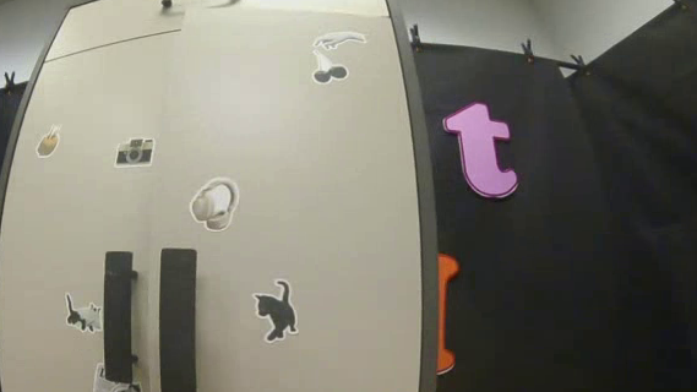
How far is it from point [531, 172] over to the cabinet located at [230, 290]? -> Roughly 34.5 inches
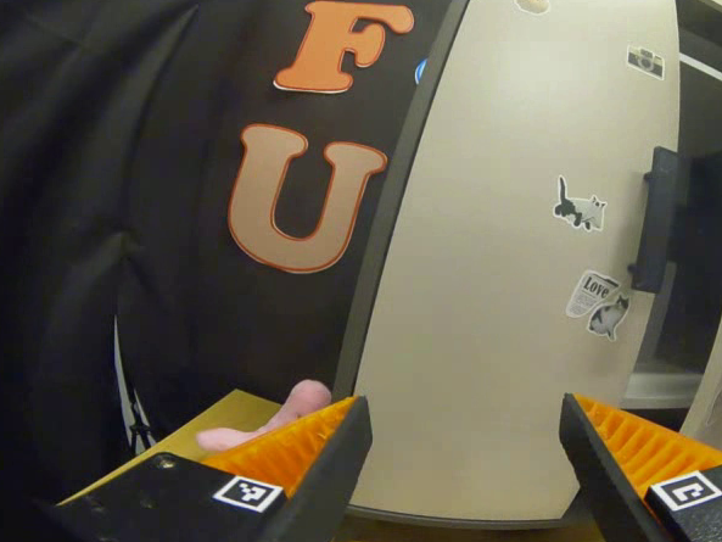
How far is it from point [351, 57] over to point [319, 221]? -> Roughly 16.4 inches
